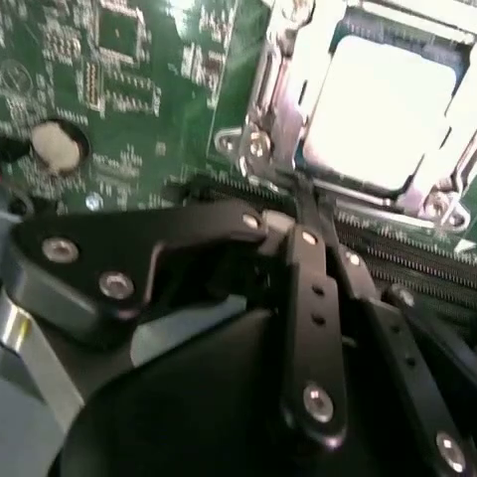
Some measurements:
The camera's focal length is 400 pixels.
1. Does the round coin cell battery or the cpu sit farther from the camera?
round coin cell battery
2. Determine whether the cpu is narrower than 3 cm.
nope
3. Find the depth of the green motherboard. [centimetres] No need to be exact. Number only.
15
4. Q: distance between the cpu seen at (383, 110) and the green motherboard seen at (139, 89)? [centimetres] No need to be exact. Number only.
9
